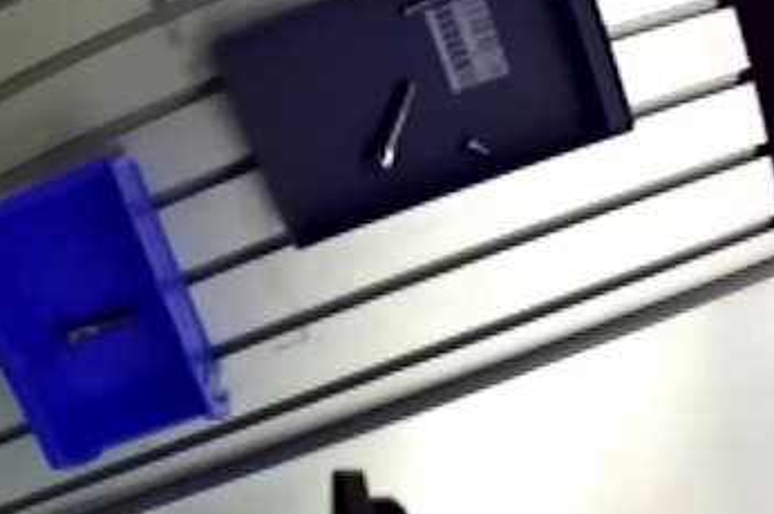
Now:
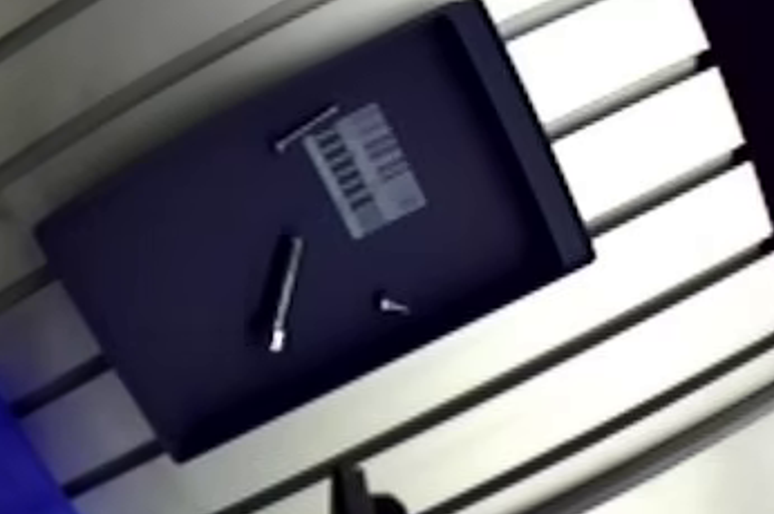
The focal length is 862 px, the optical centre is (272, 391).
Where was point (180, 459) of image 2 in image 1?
[300, 245]
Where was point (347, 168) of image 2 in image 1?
[455, 37]
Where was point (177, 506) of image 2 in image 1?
[277, 299]
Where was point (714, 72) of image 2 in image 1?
[730, 11]
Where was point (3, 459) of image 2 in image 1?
[152, 228]
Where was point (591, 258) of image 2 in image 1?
[630, 127]
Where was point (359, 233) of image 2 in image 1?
[457, 88]
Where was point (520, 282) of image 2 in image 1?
[574, 141]
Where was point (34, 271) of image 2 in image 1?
[193, 86]
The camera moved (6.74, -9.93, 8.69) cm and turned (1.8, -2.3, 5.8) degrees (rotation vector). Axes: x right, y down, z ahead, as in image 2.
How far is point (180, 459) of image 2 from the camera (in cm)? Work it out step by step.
Same point in image 1: (300, 245)
Lens distortion: small
Without the rotation = (300, 245) rotated by (-1.8, 2.3, -5.8) degrees = (321, 269)
Shift in y = 269 − 459 = -190 px
Pixels from centre = 269 − 391 = -122 px
Depth = (focal length × move down − pixels from centre × move ahead) ÷ shift = (862 × (-9.93) − (-122) × 8.69) ÷ (-190) = (-8559.66 − (-1060.18)) ÷ (-190) = -7499.48 ÷ (-190) = 39.5 cm
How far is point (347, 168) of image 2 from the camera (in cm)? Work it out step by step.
Same point in image 1: (455, 37)
Lens distortion: too large to triangulate
Depth by eye ≈ 35.9 cm
